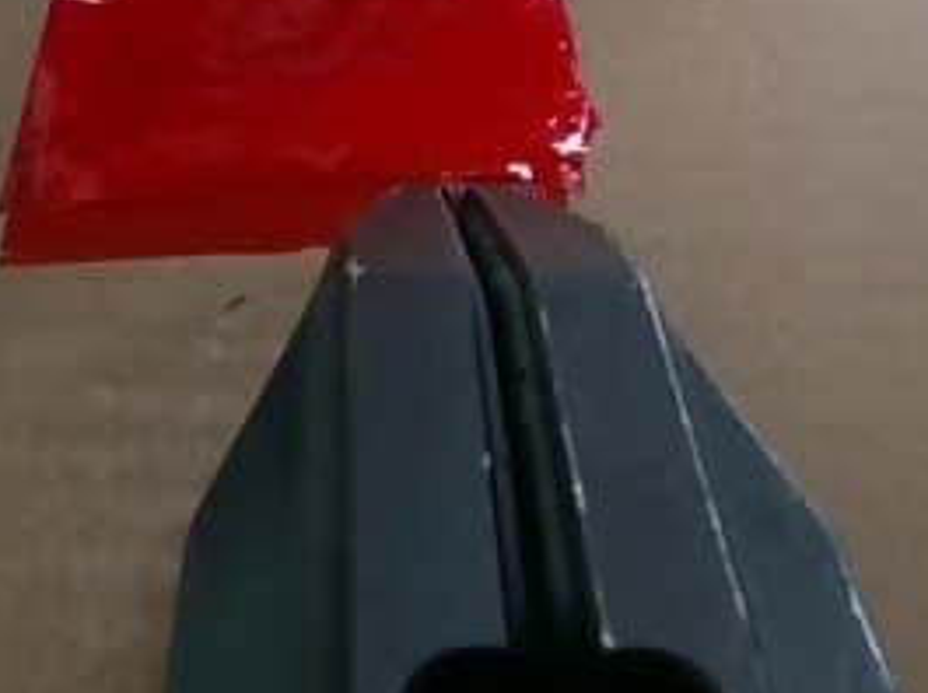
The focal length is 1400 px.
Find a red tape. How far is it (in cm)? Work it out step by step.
Location: (292, 50)
Opposite edges: (34, 64), (572, 38)
Size in the image = sqrt((572 - 34)^2 + (64 - 38)^2) = 539 px
True size: about 4.6 cm
Distance = focal length * true size / size in the image = 1400 * 4.6 / 539 = 11.9 cm
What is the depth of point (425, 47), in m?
0.120
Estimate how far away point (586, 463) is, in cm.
6.2
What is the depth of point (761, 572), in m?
0.061
